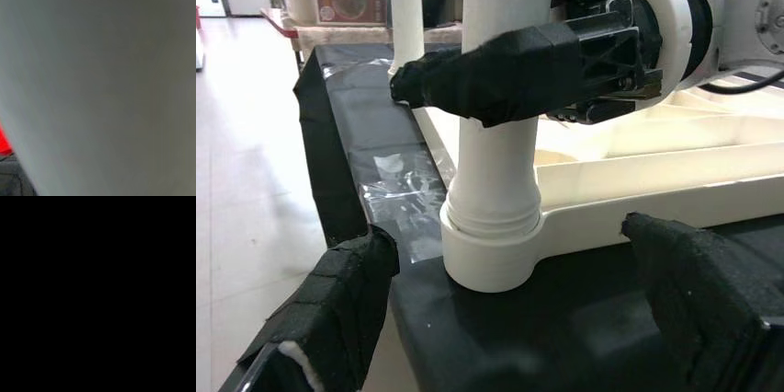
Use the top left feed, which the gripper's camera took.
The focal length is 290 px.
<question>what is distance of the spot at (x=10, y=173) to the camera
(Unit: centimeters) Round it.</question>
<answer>About 8 centimeters.</answer>
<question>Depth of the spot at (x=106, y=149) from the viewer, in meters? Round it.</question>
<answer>It's about 0.05 meters away.</answer>
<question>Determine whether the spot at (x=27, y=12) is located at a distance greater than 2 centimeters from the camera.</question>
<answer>Yes</answer>
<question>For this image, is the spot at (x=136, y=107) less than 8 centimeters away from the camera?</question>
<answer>Yes</answer>
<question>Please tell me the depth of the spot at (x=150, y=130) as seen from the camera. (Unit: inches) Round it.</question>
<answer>I'd say 2 inches.</answer>
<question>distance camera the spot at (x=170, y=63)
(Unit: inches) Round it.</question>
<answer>Looks like 2 inches.</answer>
